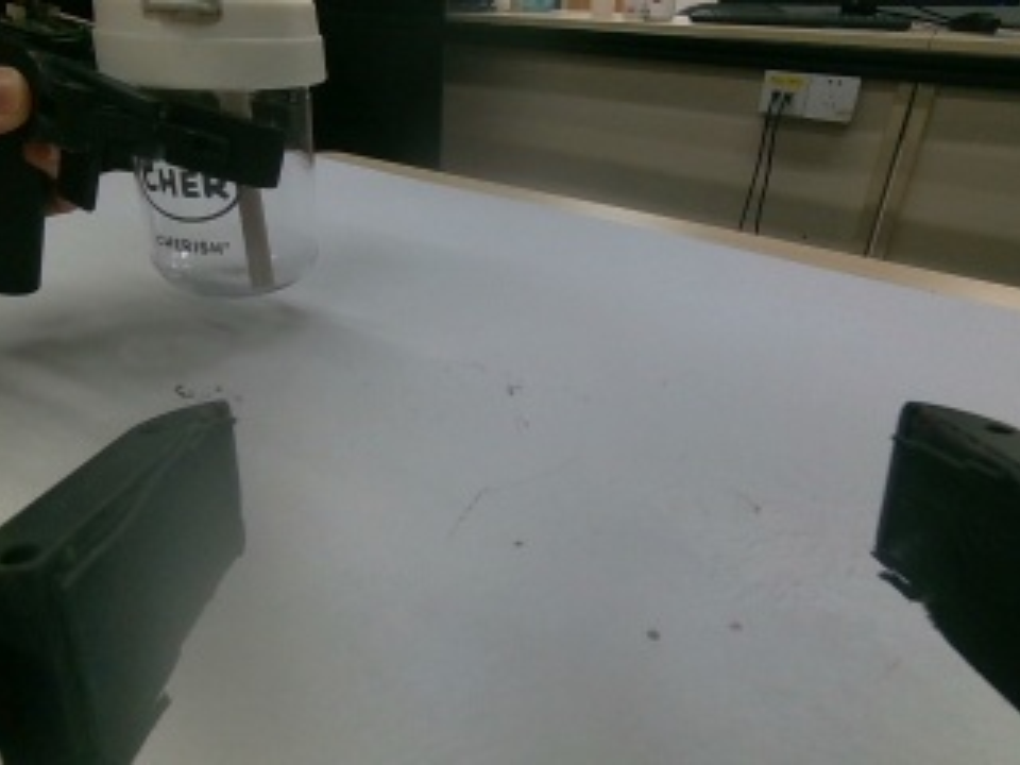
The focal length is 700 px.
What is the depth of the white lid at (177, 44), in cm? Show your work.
Real size ≈ 7.6 cm
Opposite edges: (97, 44), (320, 44)
Size in the image = 320 - 97 = 223 px
Depth = focal length * real size / size in the image = 700 * 7.6 / 223 = 23.9 cm
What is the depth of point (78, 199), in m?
0.257
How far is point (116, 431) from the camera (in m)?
0.251
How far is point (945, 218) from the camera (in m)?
1.298
